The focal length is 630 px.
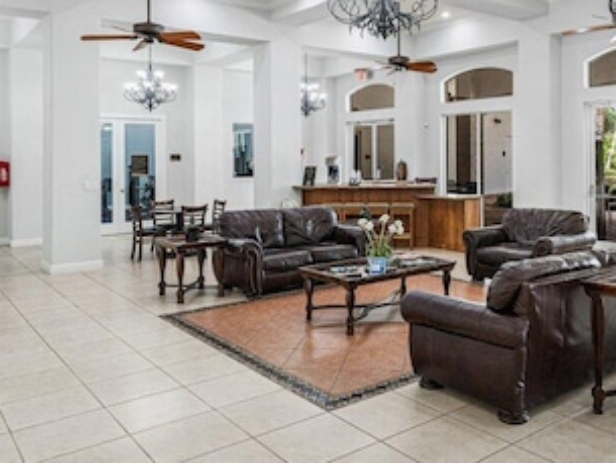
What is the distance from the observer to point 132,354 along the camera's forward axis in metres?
5.01

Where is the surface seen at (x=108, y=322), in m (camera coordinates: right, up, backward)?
(-1.71, -0.77, -6.01)

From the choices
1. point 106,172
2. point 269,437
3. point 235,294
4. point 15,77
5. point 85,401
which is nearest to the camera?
point 269,437

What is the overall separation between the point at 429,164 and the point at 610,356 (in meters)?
8.30

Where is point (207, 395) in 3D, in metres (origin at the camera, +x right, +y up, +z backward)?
(-0.58, -0.98, -4.11)

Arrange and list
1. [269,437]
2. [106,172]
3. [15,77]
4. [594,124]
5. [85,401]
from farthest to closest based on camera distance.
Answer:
[106,172]
[15,77]
[594,124]
[85,401]
[269,437]

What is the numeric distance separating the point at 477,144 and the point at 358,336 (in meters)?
7.08

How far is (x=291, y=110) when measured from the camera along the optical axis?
9944 mm

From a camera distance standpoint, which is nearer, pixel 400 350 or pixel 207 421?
pixel 207 421

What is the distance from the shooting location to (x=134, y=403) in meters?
4.07

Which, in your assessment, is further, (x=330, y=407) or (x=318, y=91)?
(x=318, y=91)

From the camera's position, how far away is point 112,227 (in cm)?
1324

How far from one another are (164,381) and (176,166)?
32.1 feet

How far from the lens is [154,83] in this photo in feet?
37.9

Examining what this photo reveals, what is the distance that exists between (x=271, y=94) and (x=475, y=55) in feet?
12.4

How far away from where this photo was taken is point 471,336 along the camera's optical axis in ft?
11.7

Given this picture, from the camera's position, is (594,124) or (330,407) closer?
(330,407)

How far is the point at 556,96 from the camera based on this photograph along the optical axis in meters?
9.13

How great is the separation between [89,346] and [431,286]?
3499 mm

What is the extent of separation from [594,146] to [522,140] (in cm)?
122

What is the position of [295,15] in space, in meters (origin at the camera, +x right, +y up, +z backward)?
(-0.16, 3.19, -9.18)

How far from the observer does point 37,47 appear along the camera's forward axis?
10.9 meters

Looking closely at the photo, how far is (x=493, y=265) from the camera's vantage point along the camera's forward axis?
6.72m
